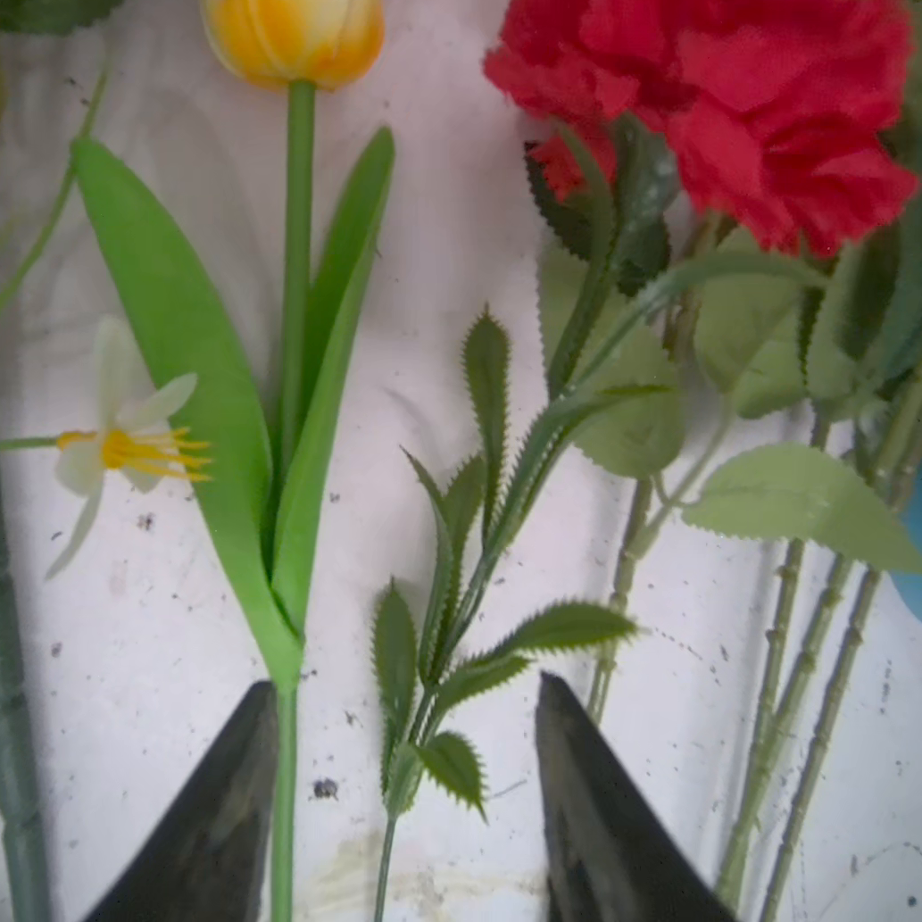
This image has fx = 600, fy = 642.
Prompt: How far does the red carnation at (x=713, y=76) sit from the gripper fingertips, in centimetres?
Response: 10.1

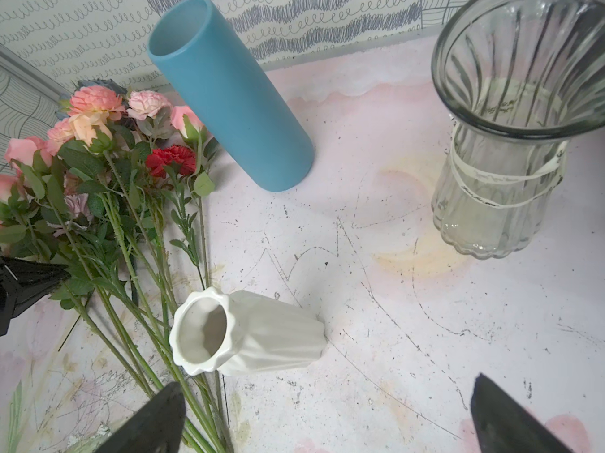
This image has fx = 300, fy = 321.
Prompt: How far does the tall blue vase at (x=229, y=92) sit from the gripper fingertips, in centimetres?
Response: 27.2

